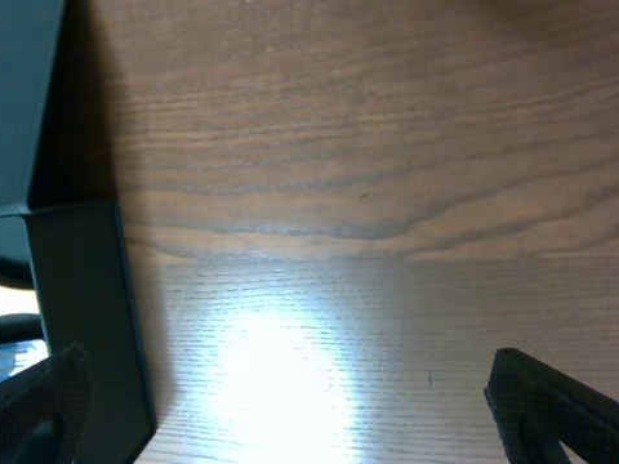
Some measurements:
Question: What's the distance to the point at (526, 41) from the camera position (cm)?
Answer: 23.7cm

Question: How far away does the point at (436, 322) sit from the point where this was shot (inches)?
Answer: 10.6in

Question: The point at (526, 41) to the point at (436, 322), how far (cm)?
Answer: 17.1cm

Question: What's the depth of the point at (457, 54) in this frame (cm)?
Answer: 24.3cm

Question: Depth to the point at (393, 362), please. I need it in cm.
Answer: 27.7cm

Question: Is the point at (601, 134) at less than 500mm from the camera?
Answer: yes

